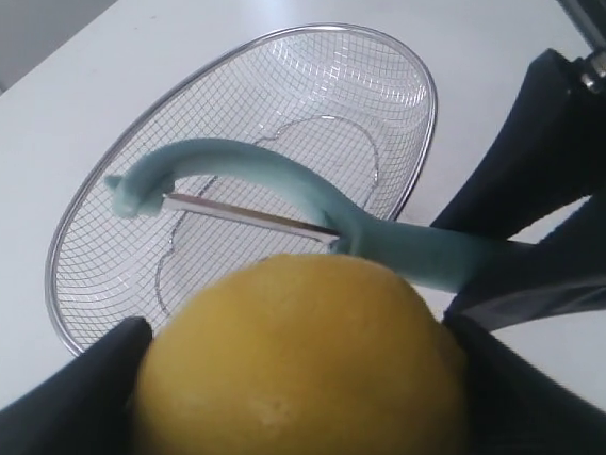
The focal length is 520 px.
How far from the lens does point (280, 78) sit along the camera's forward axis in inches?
16.55

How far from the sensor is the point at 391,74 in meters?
0.381

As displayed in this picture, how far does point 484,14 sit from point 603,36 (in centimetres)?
38.2

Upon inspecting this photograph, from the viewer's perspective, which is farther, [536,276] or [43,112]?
[43,112]

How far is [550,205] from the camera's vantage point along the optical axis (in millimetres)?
151

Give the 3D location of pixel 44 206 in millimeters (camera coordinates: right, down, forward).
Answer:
(-232, -19, 466)

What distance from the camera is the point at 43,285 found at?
1.366ft

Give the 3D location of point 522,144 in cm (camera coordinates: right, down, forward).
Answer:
(6.0, -2.3, 14.5)

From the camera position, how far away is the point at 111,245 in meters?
0.385

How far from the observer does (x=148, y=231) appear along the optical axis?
1.326 feet

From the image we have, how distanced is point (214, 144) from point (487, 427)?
87 millimetres

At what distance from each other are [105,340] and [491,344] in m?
0.073

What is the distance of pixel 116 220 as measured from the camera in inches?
15.45

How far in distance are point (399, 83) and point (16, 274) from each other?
33.9 cm

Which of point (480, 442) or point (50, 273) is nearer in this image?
point (480, 442)

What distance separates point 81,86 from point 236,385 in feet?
1.825

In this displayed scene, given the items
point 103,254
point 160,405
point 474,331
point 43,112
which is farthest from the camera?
point 43,112

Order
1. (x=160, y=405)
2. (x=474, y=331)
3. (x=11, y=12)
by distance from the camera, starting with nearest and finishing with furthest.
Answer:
(x=160, y=405), (x=474, y=331), (x=11, y=12)

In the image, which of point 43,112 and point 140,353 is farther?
point 43,112

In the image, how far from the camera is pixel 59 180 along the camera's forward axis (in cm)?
48.1

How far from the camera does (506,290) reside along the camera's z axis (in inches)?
5.25

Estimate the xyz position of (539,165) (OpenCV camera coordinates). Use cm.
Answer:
(6.4, -1.7, 14.4)

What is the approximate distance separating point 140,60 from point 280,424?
1.805 feet
